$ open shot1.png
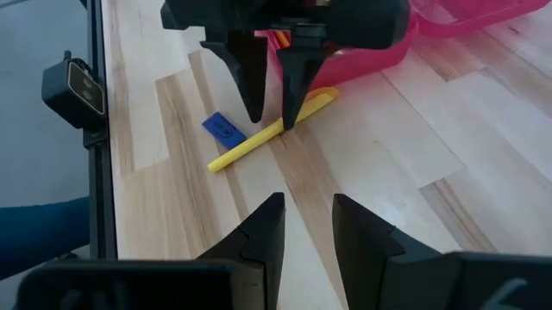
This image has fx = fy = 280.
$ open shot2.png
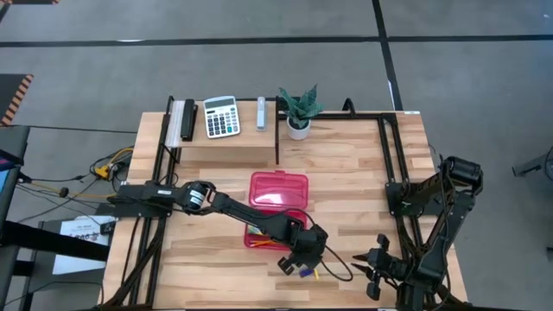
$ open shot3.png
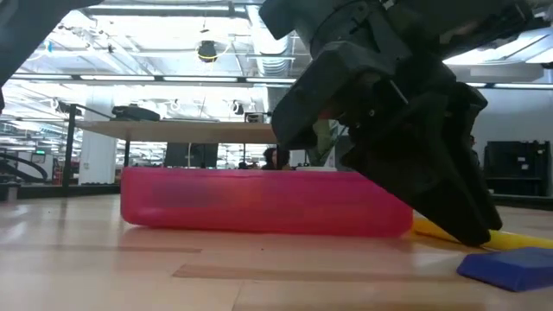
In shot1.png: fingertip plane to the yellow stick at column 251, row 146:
14 cm
